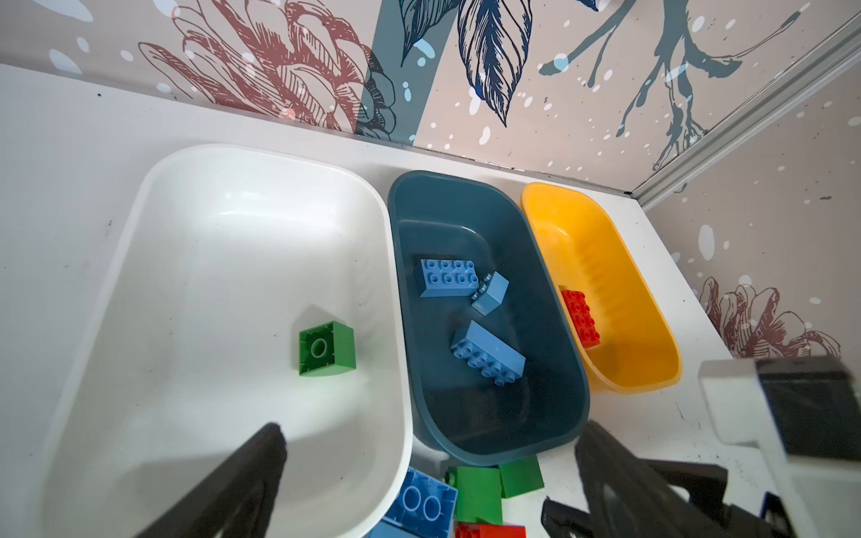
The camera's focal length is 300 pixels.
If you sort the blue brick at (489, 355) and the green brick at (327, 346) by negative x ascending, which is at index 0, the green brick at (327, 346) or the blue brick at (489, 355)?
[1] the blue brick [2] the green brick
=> 1
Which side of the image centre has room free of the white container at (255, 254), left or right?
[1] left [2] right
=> 2
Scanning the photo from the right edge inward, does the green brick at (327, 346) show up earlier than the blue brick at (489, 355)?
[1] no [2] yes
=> 1
